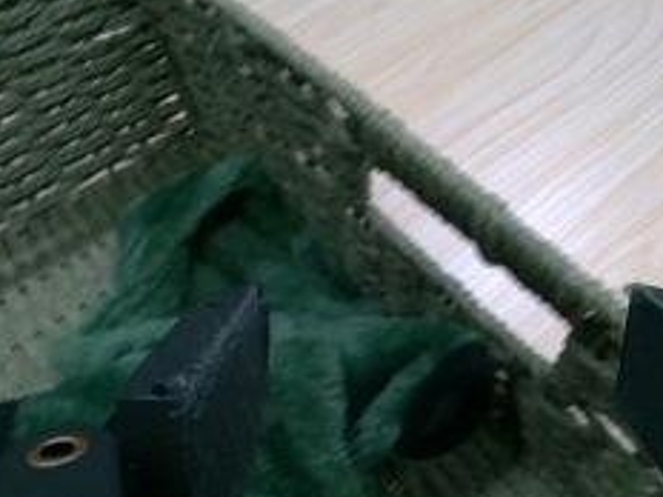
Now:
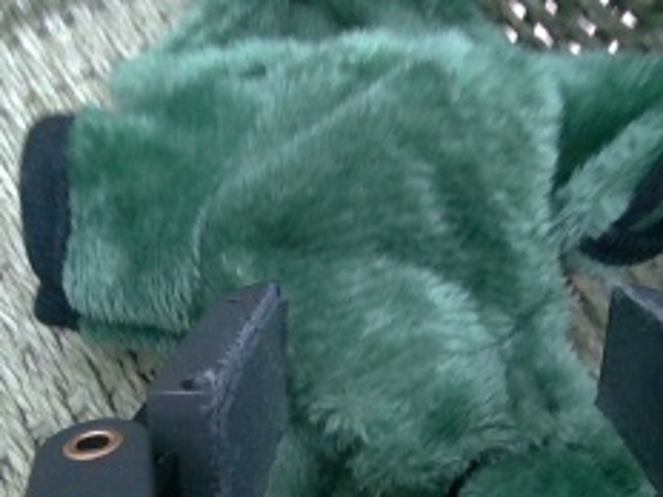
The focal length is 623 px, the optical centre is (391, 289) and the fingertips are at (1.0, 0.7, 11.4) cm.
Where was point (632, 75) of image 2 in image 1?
[394, 342]
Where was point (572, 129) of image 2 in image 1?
[356, 384]
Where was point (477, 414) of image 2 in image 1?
out of view
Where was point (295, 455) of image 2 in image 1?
out of view
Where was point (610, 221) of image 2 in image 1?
[391, 442]
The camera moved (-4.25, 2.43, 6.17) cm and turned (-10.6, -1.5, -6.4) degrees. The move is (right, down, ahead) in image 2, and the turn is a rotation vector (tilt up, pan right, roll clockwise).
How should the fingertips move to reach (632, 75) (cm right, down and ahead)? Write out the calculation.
In image 1: (394, 342)
Lens distortion: small
With the camera's turn undone = (394, 342) rotated by (10.6, 1.5, 6.4) degrees = (411, 228)
Parallax in x = 411 - 632 = -221 px
Pixels from centre = 411 - 391 = 20 px
Depth = (focal length × move right - pixels from centre × move ahead) / parallax = (623 × (-4.25) - 20 × 6.17) / (-221) = (-2647.75 - 123.4) / (-221) = -2771.15 / (-221) = 12.5 cm
Right of the camera = (x - centre x) × depth / focal length = (632 - 391) × 12.5 / 623 = 4.8 cm
Down from the camera = (y - centre y) × depth / focal length = (75 - 289) × 12.5 / 623 = -4.3 cm
From the fingertips = (right, down, depth) - fingertips = (4.8, -4.3, 12.5) - (1.0, 0.7, 11.4) = (3.8, -5.0, 1.1) cm
Would closing now pinch that exact spot? no
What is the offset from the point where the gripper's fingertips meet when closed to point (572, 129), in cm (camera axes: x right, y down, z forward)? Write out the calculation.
In image 1: (356, 384)
Lens distortion: small
With the camera's turn undone = (356, 384) rotated by (10.6, 1.5, 6.4) degrees = (369, 265)
Parallax in x = 369 - 572 = -203 px
Pixels from centre = 369 - 391 = -22 px
Depth = (focal length × move right - pixels from centre × move ahead) / parallax = (623 × (-4.25) - (-22) × 6.17) / (-203) = (-2647.75 - (-135.74)) / (-203) = -2512.01 / (-203) = 12.4 cm
Right of the camera = (x - centre x) × depth / focal length = (572 - 391) × 12.4 / 623 = 3.6 cm
Down from the camera = (y - centre y) × depth / focal length = (129 - 289) × 12.4 / 623 = -3.2 cm
From the fingertips = (right, down, depth) - fingertips = (3.6, -3.2, 12.4) - (1.0, 0.7, 11.4) = (2.6, -3.9, 1.0) cm
Would closing now pinch that exact spot? no
